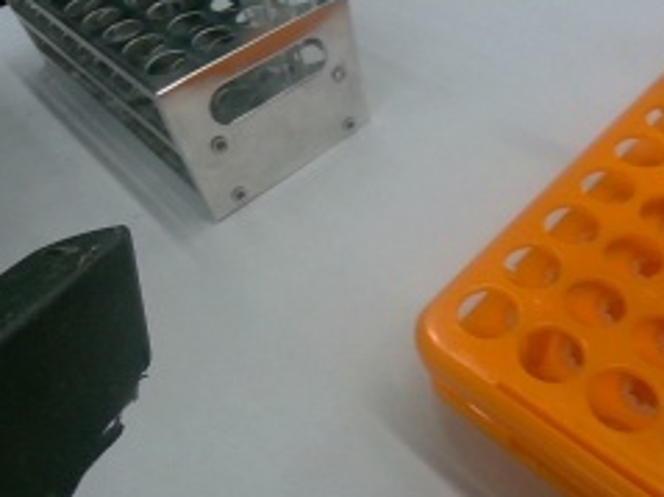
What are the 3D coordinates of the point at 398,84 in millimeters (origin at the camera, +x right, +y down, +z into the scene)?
(40, -95, 350)

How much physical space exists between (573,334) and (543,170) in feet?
0.441

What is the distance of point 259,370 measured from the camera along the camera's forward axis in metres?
0.241

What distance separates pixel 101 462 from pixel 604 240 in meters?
0.194

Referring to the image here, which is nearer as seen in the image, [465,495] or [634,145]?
[465,495]

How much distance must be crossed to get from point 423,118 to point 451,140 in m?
0.026

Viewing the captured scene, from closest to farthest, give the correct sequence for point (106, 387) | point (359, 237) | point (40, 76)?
point (106, 387), point (359, 237), point (40, 76)

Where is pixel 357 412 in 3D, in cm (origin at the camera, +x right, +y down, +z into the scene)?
(1.0, 5.9, 21.9)

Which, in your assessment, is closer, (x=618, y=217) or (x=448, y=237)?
(x=618, y=217)

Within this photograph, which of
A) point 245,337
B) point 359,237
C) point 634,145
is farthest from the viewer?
point 359,237

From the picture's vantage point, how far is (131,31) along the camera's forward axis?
29.3 centimetres

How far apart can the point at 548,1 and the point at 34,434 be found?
0.400 m

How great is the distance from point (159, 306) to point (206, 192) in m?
0.057

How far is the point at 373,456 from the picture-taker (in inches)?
8.13

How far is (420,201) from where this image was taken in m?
0.283

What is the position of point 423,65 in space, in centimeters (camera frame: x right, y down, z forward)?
(5.6, -11.0, 35.9)

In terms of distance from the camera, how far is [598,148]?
21.2 centimetres

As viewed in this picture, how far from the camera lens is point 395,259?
0.263 metres

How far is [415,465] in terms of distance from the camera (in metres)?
0.201

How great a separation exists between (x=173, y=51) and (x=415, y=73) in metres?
0.146

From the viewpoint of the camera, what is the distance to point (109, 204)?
33.0cm

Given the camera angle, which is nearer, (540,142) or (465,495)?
(465,495)

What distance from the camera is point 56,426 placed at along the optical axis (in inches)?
2.80
